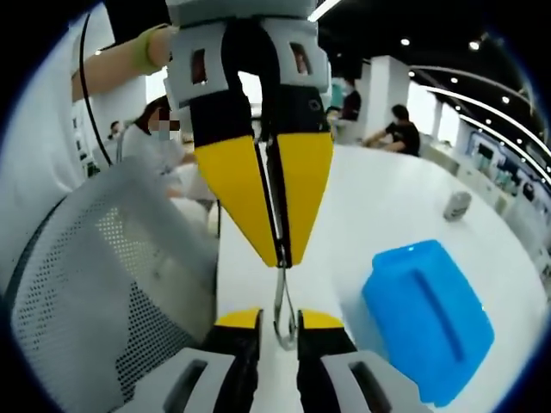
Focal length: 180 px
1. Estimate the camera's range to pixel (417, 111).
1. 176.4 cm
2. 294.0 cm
2.
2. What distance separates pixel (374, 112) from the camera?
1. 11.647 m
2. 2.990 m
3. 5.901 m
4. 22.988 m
2.
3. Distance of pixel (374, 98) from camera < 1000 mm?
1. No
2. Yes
1.
